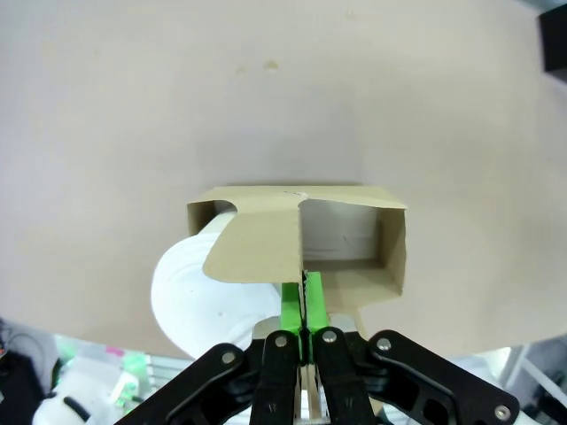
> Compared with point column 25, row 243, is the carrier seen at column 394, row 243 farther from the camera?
no
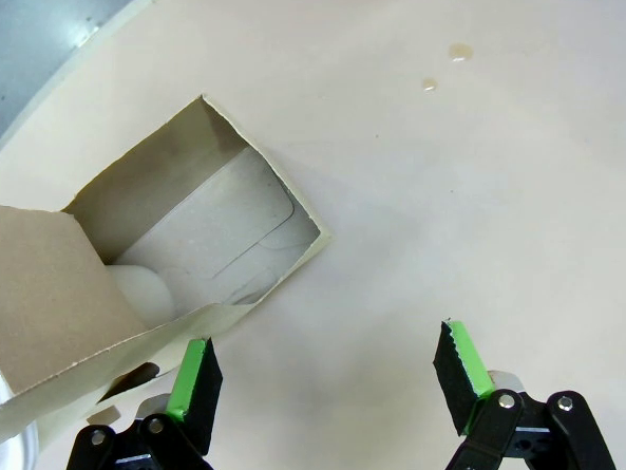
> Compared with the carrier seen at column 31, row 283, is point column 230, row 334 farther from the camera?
yes
